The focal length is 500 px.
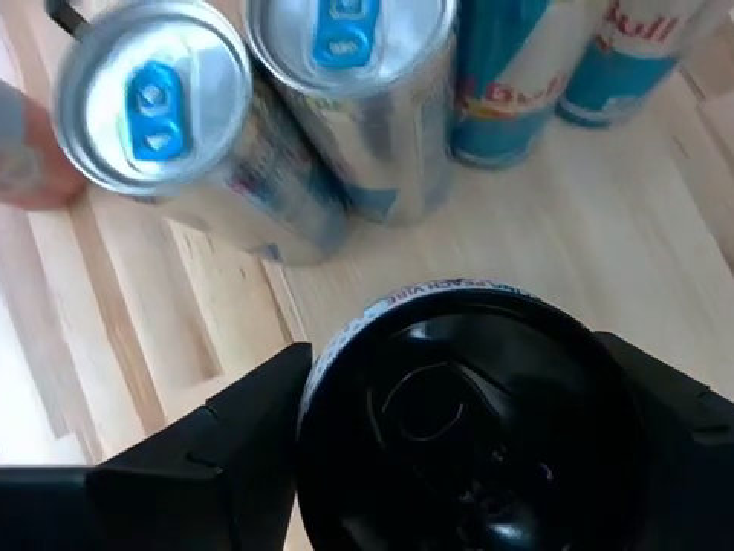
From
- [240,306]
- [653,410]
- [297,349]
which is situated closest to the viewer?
[653,410]

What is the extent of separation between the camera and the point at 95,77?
0.414 ft

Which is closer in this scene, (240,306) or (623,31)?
(623,31)

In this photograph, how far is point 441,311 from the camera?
0.080 m

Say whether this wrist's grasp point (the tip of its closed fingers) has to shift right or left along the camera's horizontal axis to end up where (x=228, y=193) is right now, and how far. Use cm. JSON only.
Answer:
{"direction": "left", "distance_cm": 4.9}

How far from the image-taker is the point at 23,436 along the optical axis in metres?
0.307

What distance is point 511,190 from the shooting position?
0.241 metres

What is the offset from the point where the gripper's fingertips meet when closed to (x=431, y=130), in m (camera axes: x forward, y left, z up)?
(0.042, -0.007, 0.064)

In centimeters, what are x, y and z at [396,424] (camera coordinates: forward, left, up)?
(8.0, -0.5, -2.4)

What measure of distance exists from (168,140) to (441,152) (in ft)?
0.308

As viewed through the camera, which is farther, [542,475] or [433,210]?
[433,210]

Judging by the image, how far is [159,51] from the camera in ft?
0.407

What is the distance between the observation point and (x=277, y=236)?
180 millimetres

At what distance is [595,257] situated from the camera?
0.758 ft

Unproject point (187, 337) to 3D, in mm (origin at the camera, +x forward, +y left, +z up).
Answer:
(301, 108, -37)

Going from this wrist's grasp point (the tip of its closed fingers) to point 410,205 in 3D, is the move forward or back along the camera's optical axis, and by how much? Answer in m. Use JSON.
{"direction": "forward", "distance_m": 0.101}

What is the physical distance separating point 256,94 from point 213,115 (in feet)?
0.038

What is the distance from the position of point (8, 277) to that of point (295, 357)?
1.045ft

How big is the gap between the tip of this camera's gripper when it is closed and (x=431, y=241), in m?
0.140

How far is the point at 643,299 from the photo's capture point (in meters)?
0.226

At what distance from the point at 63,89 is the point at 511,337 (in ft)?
0.407

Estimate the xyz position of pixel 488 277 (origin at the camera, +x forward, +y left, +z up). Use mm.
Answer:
(237, -59, -1)

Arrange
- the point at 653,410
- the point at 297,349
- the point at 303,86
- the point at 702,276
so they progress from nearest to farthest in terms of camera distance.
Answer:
the point at 653,410 < the point at 297,349 < the point at 303,86 < the point at 702,276

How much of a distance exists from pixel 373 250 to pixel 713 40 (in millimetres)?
234

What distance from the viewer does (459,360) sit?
8.0 cm

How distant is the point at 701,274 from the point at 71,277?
354mm

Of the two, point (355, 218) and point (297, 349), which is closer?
point (297, 349)
